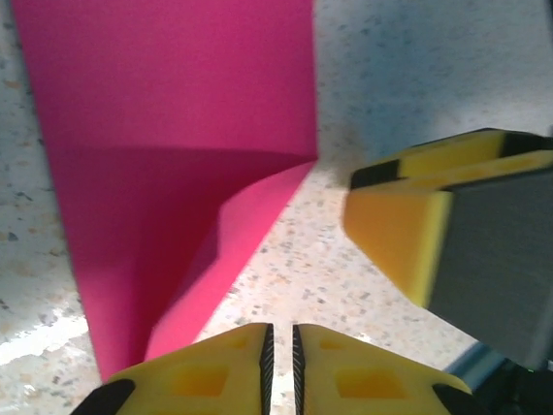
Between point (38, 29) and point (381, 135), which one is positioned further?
point (381, 135)

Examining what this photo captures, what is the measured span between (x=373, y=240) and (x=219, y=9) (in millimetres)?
91

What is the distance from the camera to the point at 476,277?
10.3 centimetres

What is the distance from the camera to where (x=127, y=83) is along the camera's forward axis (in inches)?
4.30

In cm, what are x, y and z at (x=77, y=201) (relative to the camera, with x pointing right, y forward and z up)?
(-5.7, 10.7, 0.2)

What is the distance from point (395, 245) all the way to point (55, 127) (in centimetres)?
10.2

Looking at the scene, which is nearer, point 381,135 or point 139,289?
point 139,289

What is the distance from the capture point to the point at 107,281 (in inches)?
4.59

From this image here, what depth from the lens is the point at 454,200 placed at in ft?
0.330

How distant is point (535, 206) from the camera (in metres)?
0.094

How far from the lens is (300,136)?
154 mm

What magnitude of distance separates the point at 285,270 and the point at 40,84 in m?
0.110

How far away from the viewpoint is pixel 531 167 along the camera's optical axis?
99 mm

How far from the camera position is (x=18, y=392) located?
108 mm

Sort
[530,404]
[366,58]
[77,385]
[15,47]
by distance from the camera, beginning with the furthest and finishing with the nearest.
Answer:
[530,404], [366,58], [77,385], [15,47]

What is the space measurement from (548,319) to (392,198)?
0.051 meters

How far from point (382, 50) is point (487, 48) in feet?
0.349

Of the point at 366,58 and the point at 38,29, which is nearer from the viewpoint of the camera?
the point at 38,29

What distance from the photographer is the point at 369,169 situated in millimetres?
158

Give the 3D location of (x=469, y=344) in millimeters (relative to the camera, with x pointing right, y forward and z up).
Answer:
(156, 305, -111)

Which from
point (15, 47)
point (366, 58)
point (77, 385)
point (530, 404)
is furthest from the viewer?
point (530, 404)

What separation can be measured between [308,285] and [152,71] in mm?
111

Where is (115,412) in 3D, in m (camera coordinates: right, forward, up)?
(-0.024, 0.055, -0.030)
